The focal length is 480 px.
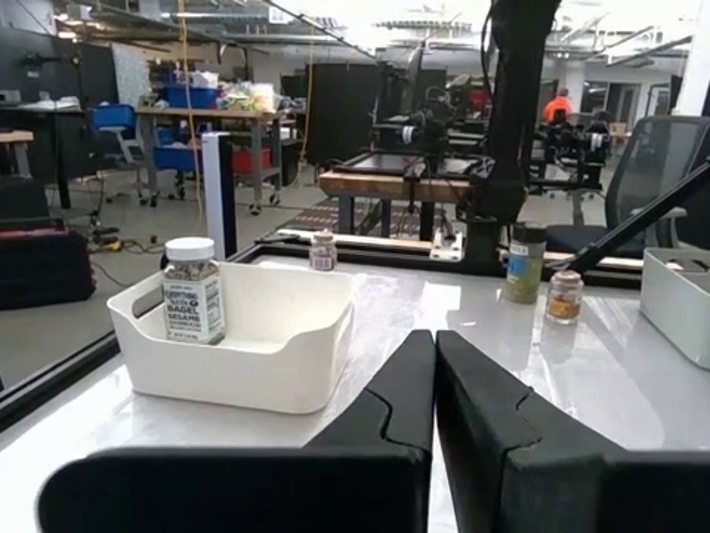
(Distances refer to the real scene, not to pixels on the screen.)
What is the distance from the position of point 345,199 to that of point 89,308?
1742 millimetres

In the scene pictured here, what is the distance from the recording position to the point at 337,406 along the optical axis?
1.334 feet

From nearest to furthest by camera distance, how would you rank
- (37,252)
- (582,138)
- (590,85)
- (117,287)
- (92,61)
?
(582,138), (37,252), (117,287), (590,85), (92,61)

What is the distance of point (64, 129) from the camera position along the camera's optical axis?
12.832ft

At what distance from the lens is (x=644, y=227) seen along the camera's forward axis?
0.656 m

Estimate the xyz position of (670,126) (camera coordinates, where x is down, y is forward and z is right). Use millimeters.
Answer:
(-588, 1899, 1326)

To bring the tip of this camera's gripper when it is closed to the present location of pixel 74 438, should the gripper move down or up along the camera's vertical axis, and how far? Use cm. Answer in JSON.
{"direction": "down", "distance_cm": 10.8}

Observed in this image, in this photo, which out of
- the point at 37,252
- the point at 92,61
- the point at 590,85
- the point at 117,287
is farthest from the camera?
the point at 92,61

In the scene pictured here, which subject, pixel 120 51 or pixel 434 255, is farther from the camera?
pixel 120 51

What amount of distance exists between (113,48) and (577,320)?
510.8 cm

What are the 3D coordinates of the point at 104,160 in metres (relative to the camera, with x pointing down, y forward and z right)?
(-0.989, 4.669, -2.335)

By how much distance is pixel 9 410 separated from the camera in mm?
392

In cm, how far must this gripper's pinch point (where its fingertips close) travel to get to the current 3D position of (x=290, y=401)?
29.6

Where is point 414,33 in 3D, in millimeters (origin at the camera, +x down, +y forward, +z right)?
(-1906, 3892, 496)

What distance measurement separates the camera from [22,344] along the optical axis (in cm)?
232.4

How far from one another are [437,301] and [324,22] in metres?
4.048

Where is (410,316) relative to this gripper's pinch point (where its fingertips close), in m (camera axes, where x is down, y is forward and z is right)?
(0.041, 0.473, 0.050)

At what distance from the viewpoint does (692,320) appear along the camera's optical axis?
0.465 m

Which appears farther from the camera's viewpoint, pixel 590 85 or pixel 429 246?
pixel 590 85

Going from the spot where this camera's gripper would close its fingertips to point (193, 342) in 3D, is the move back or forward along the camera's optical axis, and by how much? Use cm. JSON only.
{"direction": "forward", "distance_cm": 28.8}

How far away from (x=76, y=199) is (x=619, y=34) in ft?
15.979

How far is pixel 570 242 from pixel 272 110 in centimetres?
303.5

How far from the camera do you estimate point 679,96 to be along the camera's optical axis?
11.352ft

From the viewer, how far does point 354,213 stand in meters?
1.964

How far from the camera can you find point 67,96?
3928 mm

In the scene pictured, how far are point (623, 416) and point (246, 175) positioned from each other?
477.5cm
